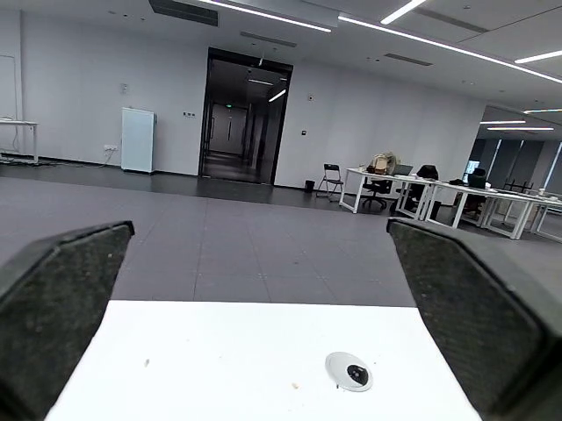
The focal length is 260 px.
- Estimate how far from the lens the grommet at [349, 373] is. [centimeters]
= 32.9
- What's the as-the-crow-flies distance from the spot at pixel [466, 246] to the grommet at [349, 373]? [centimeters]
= 32.7
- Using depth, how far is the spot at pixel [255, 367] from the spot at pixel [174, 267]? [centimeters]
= 144.8
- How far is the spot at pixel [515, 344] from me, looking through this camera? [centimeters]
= 5.2
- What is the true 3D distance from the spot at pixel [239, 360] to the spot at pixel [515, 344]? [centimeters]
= 32.4
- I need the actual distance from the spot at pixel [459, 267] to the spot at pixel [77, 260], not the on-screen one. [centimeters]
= 9.9
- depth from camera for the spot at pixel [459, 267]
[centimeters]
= 6.5
